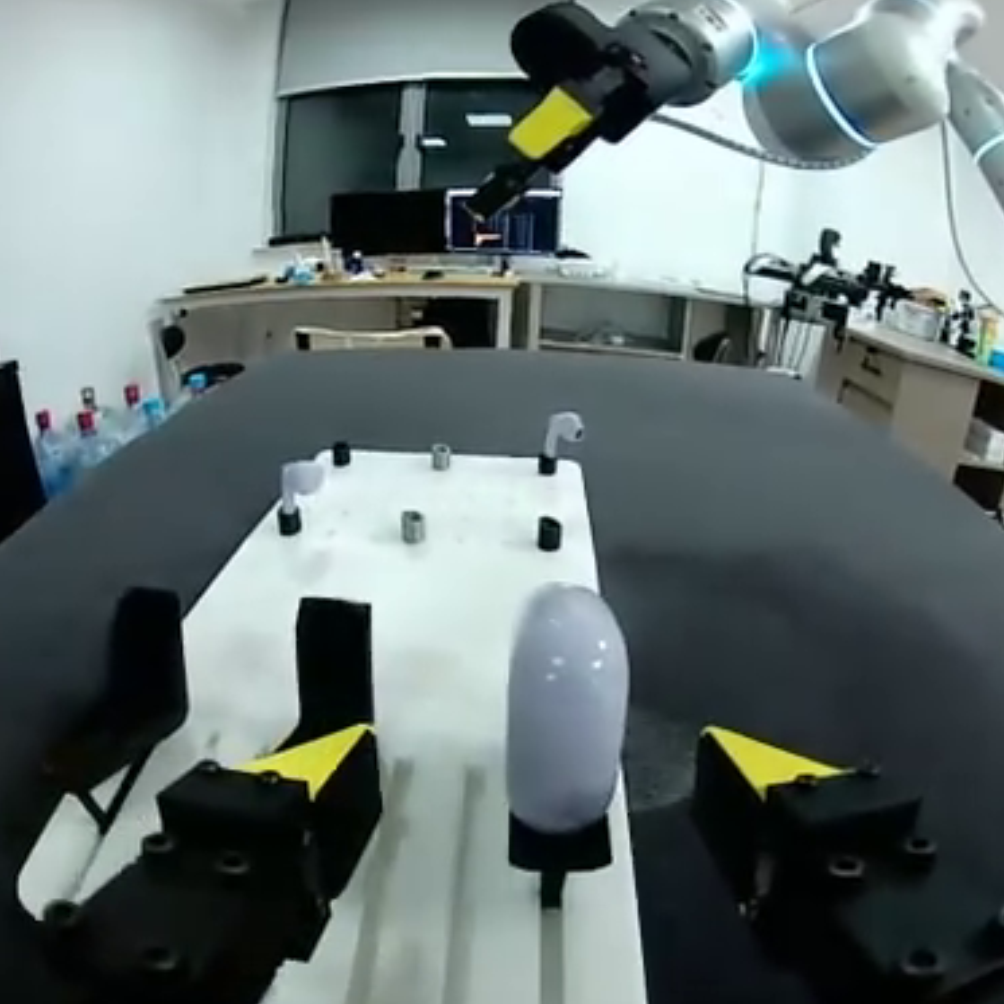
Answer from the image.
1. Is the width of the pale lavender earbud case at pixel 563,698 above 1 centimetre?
Yes.
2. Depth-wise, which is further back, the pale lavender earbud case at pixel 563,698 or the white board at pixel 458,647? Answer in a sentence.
Ranking the pale lavender earbud case at pixel 563,698 and the white board at pixel 458,647 by depth, the farther comes out as the white board.
